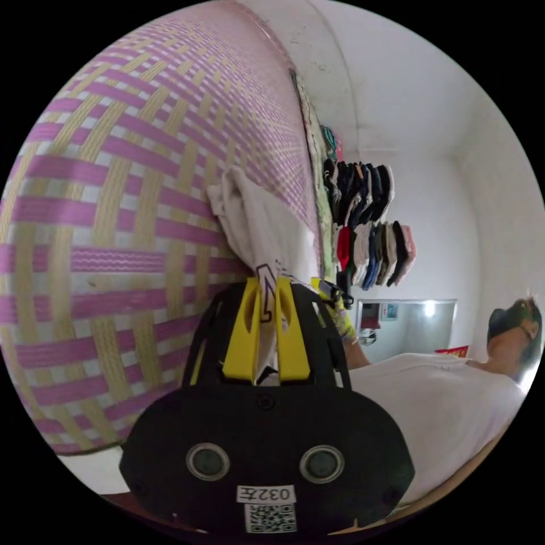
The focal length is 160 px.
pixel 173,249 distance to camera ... 100 millimeters
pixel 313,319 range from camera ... 86 millimeters
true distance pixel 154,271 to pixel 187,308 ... 39 millimeters
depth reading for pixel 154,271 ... 87 millimeters
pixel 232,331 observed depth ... 77 millimeters
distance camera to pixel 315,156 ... 694 millimeters
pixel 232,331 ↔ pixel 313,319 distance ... 44 millimeters
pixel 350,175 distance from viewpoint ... 731 millimeters
